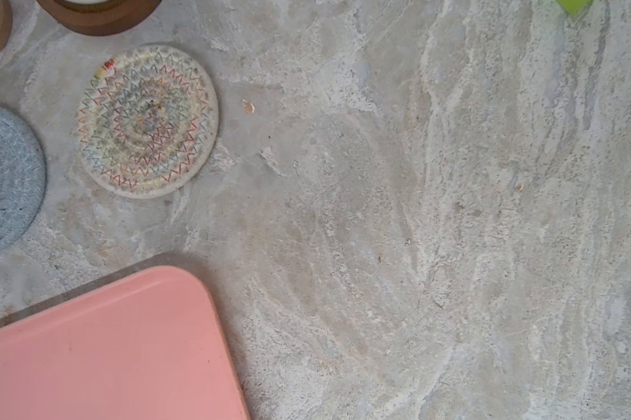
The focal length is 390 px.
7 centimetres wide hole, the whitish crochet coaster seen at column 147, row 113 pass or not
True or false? False.
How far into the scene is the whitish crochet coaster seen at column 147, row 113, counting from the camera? Depth: 27.9 centimetres.
